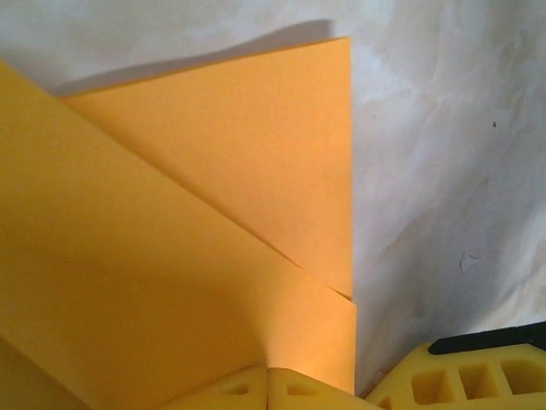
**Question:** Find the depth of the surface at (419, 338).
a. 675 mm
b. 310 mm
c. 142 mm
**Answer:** c. 142 mm

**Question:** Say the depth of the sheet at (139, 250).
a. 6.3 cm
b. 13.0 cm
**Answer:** a. 6.3 cm

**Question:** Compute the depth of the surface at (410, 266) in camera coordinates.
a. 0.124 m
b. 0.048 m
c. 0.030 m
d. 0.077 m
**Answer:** a. 0.124 m

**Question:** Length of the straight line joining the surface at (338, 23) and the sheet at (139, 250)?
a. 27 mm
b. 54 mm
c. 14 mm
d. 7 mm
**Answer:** b. 54 mm

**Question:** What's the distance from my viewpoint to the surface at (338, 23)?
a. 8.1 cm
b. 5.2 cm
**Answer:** a. 8.1 cm

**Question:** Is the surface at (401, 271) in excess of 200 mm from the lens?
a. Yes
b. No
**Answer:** b. No

